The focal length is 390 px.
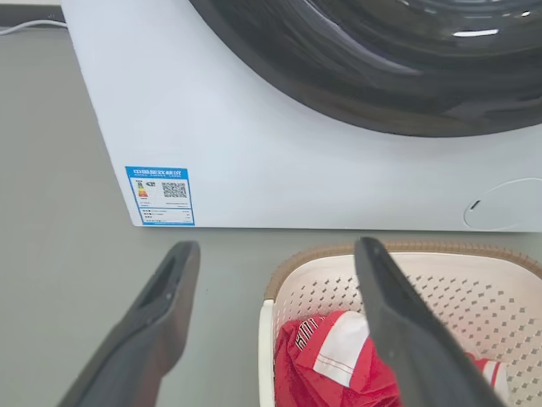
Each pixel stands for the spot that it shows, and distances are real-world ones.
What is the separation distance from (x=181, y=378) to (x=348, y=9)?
37.0 cm

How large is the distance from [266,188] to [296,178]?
1.52 inches

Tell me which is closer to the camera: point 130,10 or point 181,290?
point 181,290

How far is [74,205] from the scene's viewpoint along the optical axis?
526 mm

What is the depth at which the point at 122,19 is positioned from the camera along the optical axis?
0.924 feet

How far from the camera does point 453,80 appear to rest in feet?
0.98

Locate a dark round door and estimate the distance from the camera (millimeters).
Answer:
(451, 12), 275 millimeters

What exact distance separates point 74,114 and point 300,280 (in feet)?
1.61

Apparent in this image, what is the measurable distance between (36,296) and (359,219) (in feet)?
1.29

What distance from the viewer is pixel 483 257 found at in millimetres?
369

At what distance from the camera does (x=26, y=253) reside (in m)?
0.48

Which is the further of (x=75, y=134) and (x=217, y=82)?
(x=75, y=134)

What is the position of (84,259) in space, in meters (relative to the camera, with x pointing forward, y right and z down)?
(0.480, -0.228, 0.068)

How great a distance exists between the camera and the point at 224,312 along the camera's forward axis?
0.45 m

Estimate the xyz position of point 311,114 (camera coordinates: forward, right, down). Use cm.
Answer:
(35.5, 3.6, -8.1)

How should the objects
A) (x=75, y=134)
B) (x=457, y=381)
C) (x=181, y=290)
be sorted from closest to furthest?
(x=457, y=381), (x=181, y=290), (x=75, y=134)

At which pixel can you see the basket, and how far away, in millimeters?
[491,301], 389 millimeters

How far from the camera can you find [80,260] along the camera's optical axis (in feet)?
1.57

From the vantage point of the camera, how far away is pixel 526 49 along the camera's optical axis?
0.28 meters

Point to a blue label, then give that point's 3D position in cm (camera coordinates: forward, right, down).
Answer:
(158, 195), at (45.1, -13.0, -0.9)
